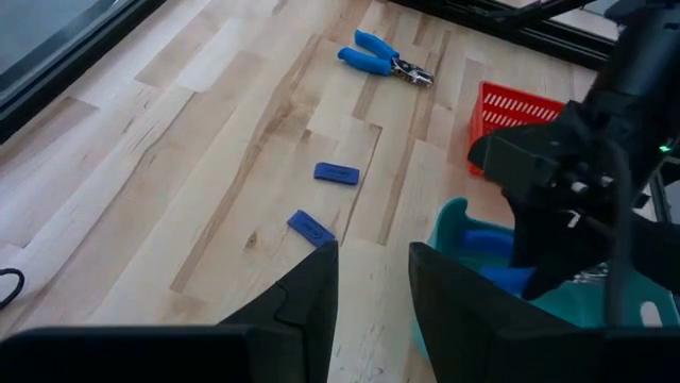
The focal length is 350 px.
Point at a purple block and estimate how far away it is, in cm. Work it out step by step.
Pixel: (335, 173)
Opposite edges: (315, 169), (358, 178)
Size in pixels = sqrt((358 - 315)^2 + (178 - 169)^2) = 44 px
Physical size: about 4.9 cm
Distance = focal length * physical size / size in pixels = 350 * 4.9 / 44 = 39.0 cm
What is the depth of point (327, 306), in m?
0.082
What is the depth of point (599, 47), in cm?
57.0
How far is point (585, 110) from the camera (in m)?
0.220
